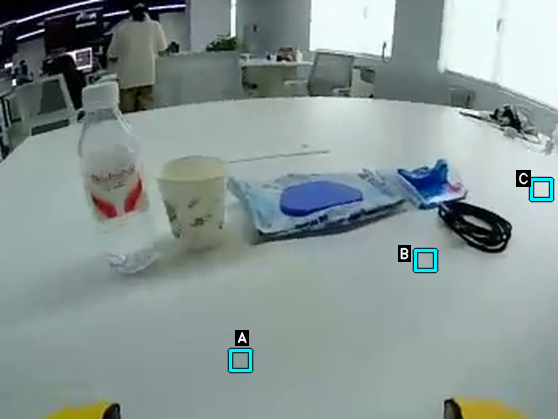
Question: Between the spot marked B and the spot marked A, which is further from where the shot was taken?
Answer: That would be the spot marked B.

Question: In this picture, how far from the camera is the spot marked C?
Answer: Close to 587 millimeters.

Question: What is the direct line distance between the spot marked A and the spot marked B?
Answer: About 224 millimeters.

